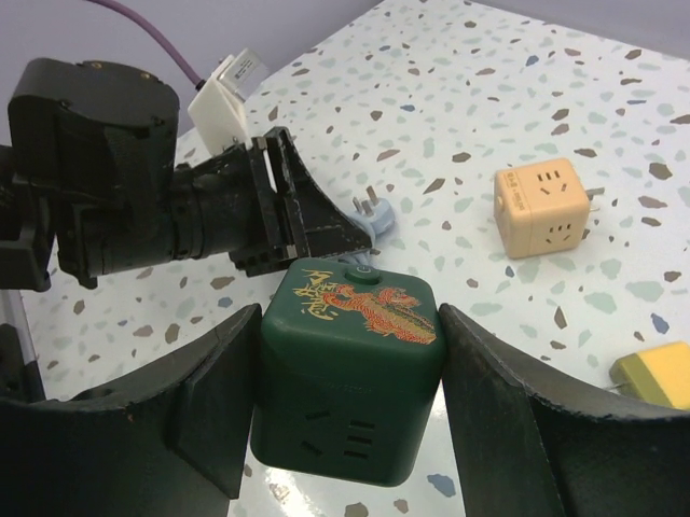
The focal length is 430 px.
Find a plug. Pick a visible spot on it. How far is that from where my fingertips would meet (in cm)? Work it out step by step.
Where the fingertips would meet: pixel (349, 316), depth ≈ 14.9 cm
Plug: pixel (542, 207), depth ≈ 30.8 cm
Forward = object depth − fingertip depth = 30.8 − 14.9 = 15.9 cm
Right of the fingertips ≈ 14.0 cm
Down from the fingertips ≈ -6.0 cm
Distance = √(forward² + right² + down²) = √(15.9² + 14.0² + (-6.0)²) = 22.0 cm
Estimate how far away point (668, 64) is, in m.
0.43
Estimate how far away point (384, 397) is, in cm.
12.1
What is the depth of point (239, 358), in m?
0.12
